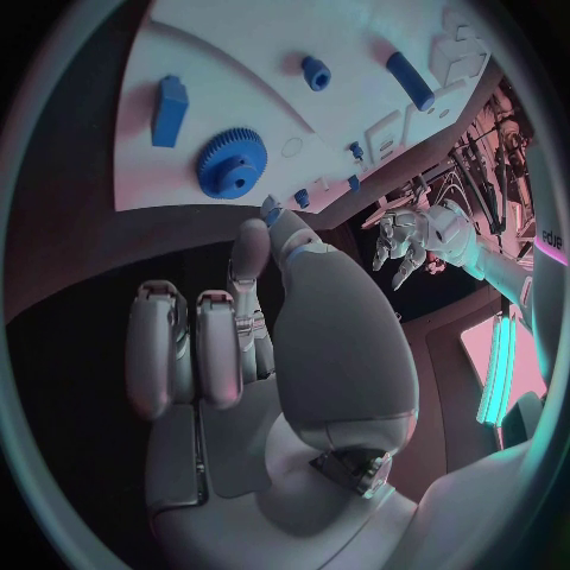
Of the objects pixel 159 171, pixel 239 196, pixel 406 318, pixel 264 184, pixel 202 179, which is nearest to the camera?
pixel 159 171

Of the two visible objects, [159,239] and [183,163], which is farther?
[159,239]

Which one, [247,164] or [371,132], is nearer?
[247,164]

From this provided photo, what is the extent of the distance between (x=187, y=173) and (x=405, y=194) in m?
1.854

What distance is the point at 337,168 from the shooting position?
212 millimetres

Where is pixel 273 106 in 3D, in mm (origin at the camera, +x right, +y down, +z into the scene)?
(-5, -102, 87)

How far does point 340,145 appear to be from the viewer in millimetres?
161

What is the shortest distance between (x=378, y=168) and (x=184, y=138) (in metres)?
0.347

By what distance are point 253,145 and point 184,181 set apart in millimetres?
61

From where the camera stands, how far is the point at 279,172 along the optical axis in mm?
167

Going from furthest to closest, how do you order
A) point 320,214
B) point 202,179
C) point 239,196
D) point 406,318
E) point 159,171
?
point 406,318, point 320,214, point 239,196, point 202,179, point 159,171

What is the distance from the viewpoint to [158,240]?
0.152 metres

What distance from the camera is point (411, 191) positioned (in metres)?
1.152

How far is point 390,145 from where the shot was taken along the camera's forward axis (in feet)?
0.578

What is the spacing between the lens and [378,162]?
8.72 inches

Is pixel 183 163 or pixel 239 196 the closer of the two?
pixel 183 163

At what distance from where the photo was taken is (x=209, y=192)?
12.2cm

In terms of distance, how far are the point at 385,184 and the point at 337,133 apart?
401 millimetres

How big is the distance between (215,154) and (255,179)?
4.1 cm

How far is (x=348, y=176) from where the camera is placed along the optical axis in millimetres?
254

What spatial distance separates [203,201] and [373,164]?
0.288 meters

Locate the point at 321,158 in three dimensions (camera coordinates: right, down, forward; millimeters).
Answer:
(52, -128, 174)

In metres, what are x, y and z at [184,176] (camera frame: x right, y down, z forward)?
(-0.077, -0.070, 0.104)
